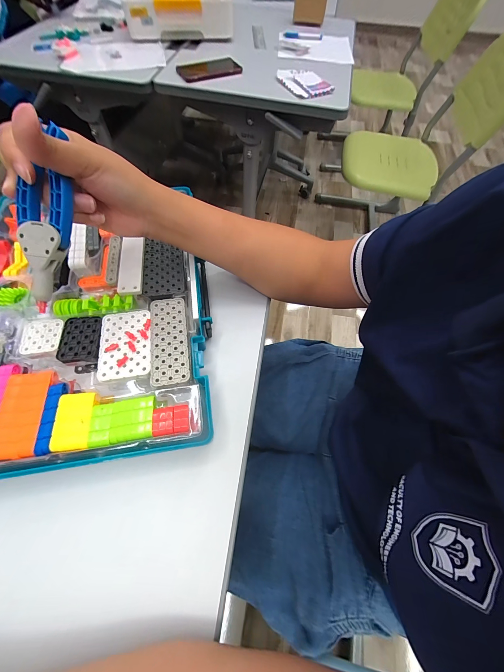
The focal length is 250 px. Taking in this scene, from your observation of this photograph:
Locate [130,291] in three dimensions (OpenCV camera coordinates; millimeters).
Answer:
(-138, -50, 281)

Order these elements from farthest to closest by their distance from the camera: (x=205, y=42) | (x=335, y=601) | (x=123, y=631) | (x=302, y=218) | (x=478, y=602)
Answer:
(x=302, y=218), (x=205, y=42), (x=335, y=601), (x=123, y=631), (x=478, y=602)

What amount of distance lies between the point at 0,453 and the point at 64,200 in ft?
0.701

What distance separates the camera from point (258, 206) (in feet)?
4.466

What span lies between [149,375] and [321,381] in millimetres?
271

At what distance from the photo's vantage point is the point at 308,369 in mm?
425

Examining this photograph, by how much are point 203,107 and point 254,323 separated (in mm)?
660

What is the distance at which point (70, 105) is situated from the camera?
697 mm

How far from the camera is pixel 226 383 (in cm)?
28.9

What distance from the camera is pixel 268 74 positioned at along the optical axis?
644 millimetres

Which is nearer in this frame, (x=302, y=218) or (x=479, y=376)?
(x=479, y=376)

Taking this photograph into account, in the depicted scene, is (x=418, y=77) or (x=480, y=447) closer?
(x=480, y=447)

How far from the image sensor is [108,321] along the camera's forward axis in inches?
10.60

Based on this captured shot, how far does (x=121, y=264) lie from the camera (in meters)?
0.294

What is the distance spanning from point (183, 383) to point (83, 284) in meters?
0.173

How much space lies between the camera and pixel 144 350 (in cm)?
25.8

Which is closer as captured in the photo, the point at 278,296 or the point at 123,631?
the point at 123,631

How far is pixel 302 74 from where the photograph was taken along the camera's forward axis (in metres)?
0.603

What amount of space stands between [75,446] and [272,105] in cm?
76.5

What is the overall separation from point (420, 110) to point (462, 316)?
1915 millimetres

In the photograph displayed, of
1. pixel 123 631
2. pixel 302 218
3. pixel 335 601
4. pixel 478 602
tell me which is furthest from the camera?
pixel 302 218

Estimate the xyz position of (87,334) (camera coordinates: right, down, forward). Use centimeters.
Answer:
(-17.3, -0.2, 26.1)

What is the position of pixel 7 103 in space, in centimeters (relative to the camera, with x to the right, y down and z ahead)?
(-74.1, -70.5, 75.2)
